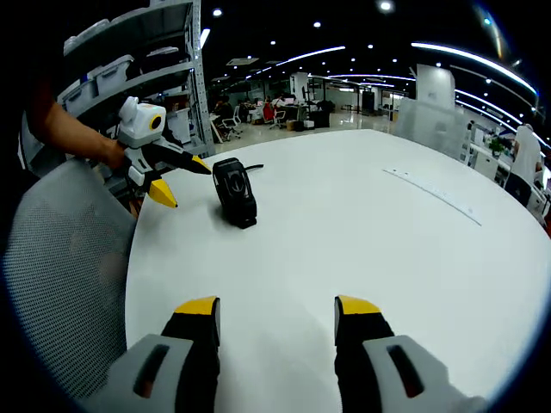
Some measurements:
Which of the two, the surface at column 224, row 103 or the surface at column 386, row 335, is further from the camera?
The surface at column 224, row 103.
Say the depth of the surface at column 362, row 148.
About 56.4 cm.
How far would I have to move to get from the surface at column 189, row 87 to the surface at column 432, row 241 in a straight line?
About 168.7 cm.
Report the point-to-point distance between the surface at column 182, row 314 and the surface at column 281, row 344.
About 9.4 cm.
